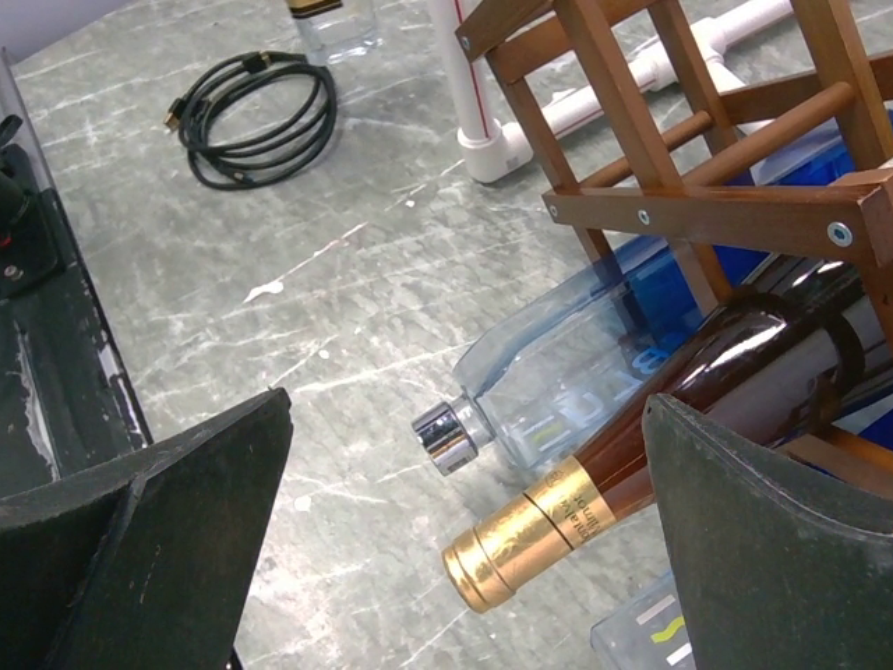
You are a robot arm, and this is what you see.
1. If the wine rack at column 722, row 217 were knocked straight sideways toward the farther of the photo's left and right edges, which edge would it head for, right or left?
Left
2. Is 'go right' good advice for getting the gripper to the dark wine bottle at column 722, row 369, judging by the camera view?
Yes
